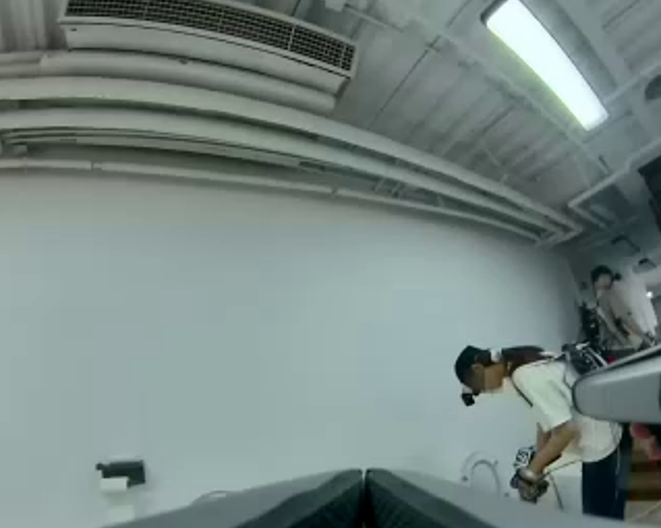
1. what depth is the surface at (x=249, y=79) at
Approx. 135 centimetres
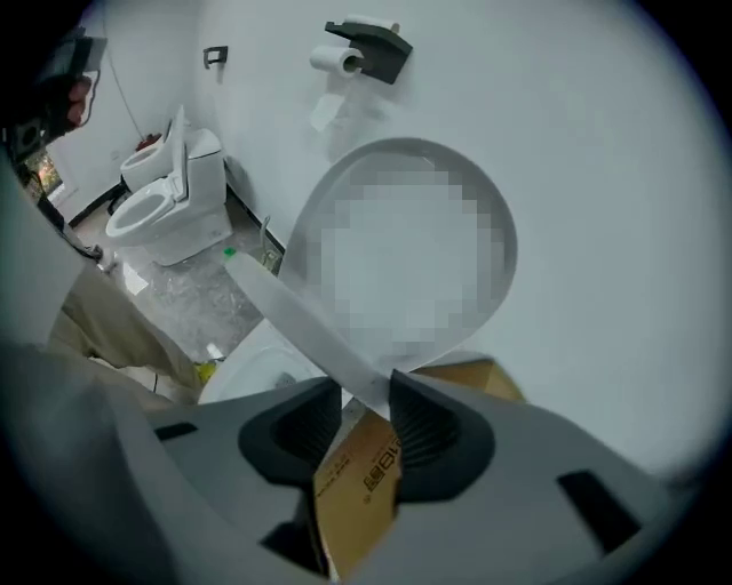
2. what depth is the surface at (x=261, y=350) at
Approx. 47 centimetres
